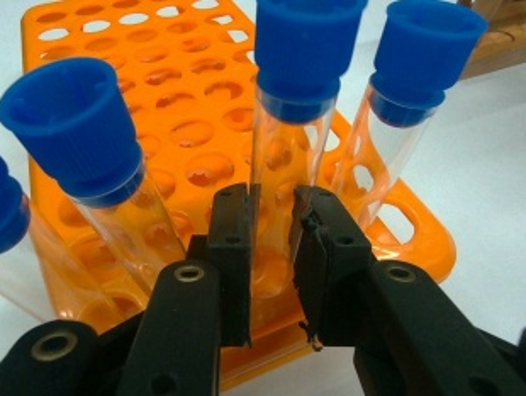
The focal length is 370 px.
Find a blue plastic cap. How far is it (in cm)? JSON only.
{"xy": [63, 113], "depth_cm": 4.7}
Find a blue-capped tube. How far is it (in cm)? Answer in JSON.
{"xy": [391, 123], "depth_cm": 7.0}
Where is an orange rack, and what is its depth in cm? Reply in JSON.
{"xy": [173, 45], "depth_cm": 19.4}
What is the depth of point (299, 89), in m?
0.054
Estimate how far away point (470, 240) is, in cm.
17.1
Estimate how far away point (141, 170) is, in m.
0.059
